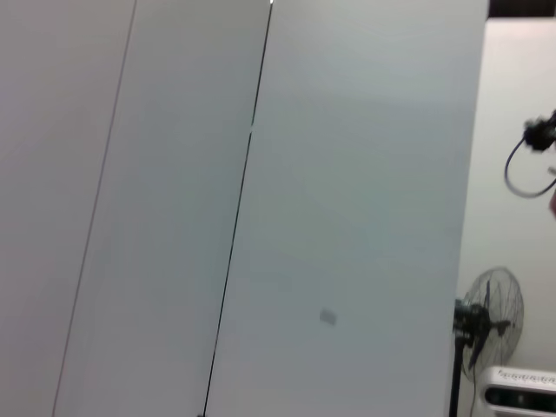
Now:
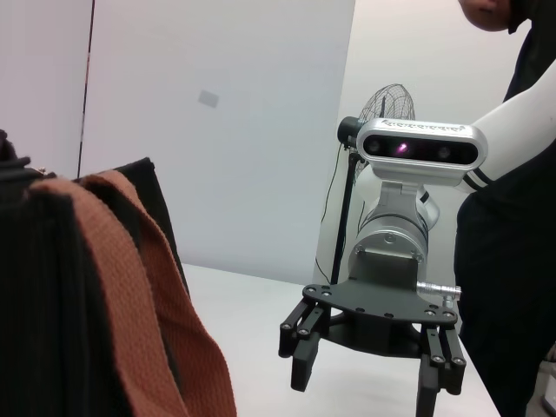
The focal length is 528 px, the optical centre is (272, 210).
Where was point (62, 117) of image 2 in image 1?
[202, 333]
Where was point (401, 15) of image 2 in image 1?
[499, 202]
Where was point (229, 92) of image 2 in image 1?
[347, 311]
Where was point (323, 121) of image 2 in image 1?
[437, 341]
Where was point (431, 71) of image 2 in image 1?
[536, 255]
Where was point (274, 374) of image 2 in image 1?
out of view
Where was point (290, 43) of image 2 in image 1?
[402, 269]
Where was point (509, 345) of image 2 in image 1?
out of view
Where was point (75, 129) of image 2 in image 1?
[211, 342]
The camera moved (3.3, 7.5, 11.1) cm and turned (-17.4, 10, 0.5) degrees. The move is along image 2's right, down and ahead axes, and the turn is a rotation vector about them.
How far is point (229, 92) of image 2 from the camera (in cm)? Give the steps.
In image 1: (347, 311)
Lens distortion: small
With the camera's turn undone = (347, 311) rotated by (17.4, -10, -0.5) degrees = (253, 148)
Disparity in y = 148 − 92 = 56 px
Pixels from centre = 148 − 210 = -62 px
Depth = (focal length × move down − pixels from centre × move ahead) / disparity = (528 × 7.5 − (-62) × 11.1) / 56 = (3960 − (-688.2)) / 56 = 4648.2 / 56 = 83.0 cm
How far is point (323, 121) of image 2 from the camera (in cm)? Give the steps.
In image 1: (437, 341)
Lens distortion: small
With the camera's turn undone = (437, 341) rotated by (17.4, -10, -0.5) degrees = (337, 175)
Disparity in y = 175 − 121 = 54 px
Pixels from centre = 175 − 210 = -35 px
Depth = (focal length × move down − pixels from centre × move ahead) / disparity = (528 × 7.5 − (-35) × 11.1) / 54 = (3960 − (-388.5)) / 54 = 4348.5 / 54 = 80.5 cm
